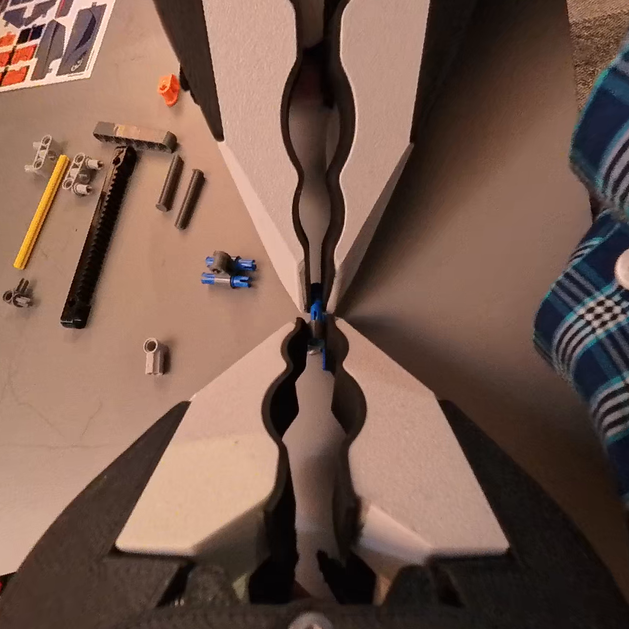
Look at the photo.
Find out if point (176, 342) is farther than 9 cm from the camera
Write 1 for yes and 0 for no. 1
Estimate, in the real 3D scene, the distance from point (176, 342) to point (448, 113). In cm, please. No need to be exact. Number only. 16
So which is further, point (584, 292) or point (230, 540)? point (584, 292)
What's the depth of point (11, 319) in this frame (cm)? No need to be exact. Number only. 21
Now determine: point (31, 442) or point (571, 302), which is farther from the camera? point (31, 442)
